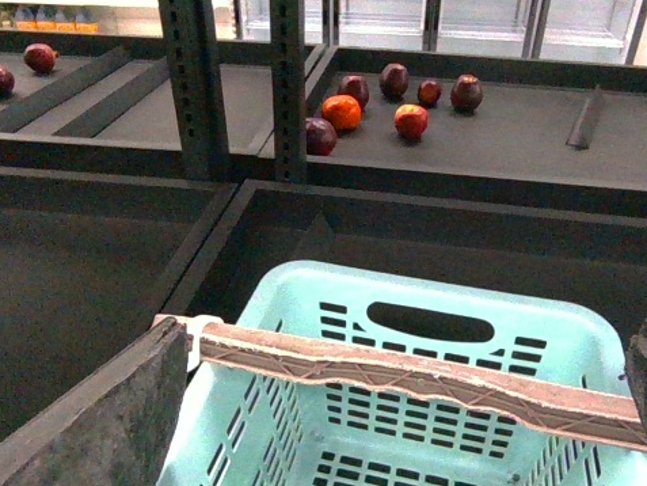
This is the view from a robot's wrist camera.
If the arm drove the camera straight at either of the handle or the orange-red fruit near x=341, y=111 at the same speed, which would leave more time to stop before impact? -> the orange-red fruit
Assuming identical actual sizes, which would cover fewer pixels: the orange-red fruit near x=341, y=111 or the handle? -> the orange-red fruit
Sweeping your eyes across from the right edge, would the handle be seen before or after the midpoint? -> before
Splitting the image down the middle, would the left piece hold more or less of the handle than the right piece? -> less
